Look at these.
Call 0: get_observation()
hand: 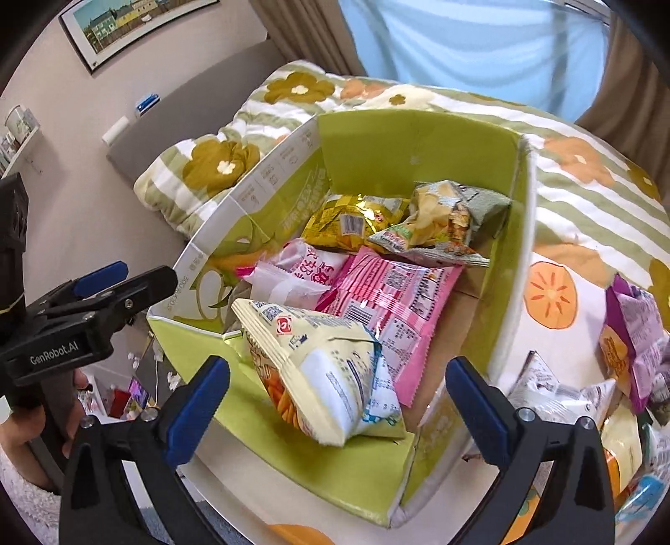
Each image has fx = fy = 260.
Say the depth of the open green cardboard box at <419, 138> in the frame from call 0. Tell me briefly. Approximately 23.3 cm.
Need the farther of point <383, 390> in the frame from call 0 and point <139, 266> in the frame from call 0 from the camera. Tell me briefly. It's point <139, 266> in the frame from call 0.
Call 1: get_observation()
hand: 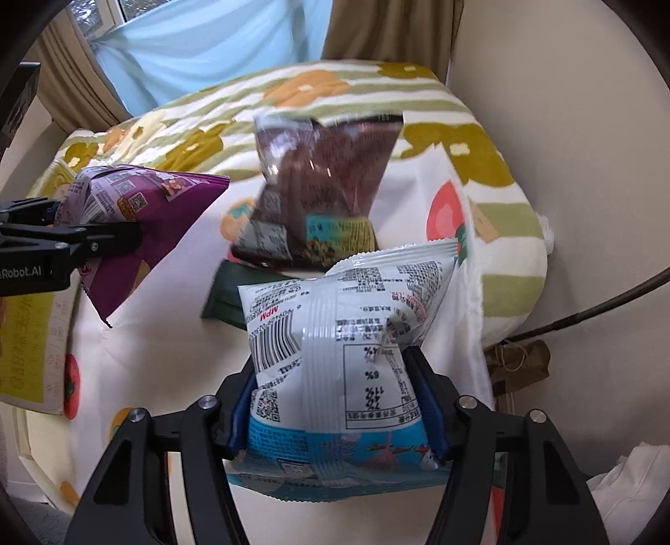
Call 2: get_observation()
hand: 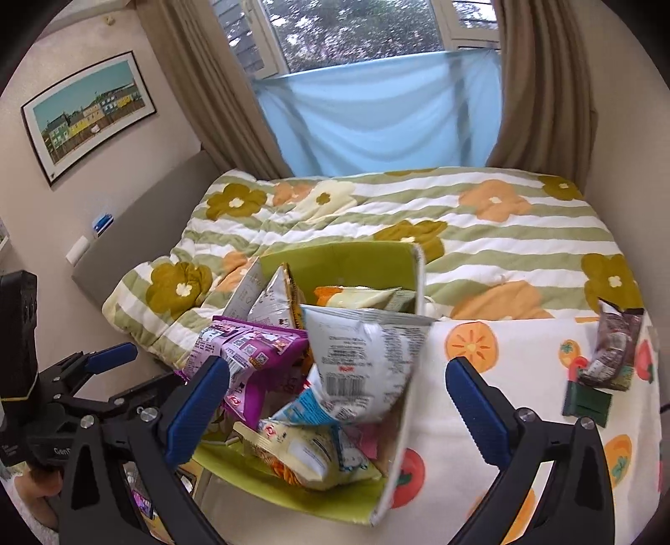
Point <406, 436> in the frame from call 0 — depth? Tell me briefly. The depth is 17.7 cm.
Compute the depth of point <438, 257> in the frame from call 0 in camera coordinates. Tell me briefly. 20.5 cm.
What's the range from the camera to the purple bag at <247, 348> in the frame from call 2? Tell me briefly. Approximately 23.5 cm.
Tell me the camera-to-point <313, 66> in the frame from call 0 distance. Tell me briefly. Approximately 91.5 cm.
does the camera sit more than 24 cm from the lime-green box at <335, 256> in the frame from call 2 Yep
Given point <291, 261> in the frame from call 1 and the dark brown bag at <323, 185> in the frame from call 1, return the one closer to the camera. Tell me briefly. The dark brown bag at <323, 185> in the frame from call 1 is closer.
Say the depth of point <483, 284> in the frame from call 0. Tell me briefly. Somewhere near 22.7 cm.
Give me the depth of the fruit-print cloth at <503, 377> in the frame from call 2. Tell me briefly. About 27.0 cm from the camera.
